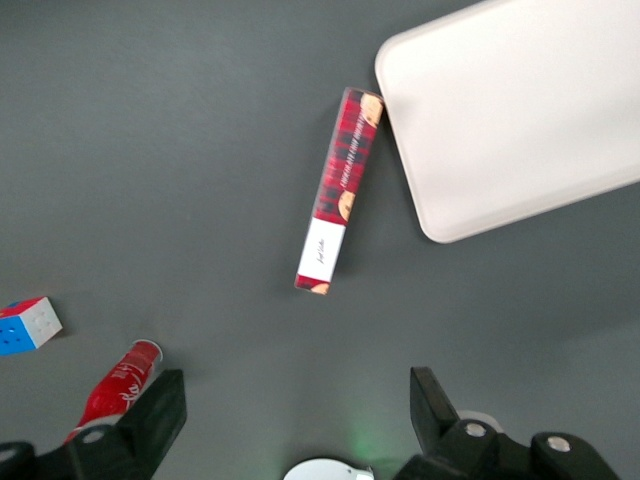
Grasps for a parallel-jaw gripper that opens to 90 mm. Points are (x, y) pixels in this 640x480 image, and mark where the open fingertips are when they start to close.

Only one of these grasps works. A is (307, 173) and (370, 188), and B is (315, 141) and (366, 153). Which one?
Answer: A

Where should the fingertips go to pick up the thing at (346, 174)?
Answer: [[310, 187], [359, 200]]

